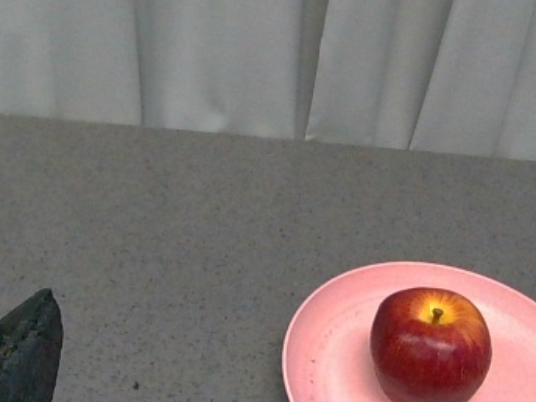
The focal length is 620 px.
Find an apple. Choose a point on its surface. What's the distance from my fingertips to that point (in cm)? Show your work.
Where the fingertips would meet: pixel (320, 312), depth ≈ 10.2 cm
Apple: pixel (430, 337), depth ≈ 38.6 cm
Ahead = object depth - fingertip depth = 38.6 - 10.2 = 28.4 cm
Right of the fingertips ≈ 9.7 cm
Down from the fingertips ≈ 6.7 cm
Total distance = √(ahead² + right² + down²) = √(28.4² + 9.7² + 6.7²) = 30.7 cm
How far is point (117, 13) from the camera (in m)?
0.689
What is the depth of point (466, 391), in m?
0.387
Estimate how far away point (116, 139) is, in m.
0.732
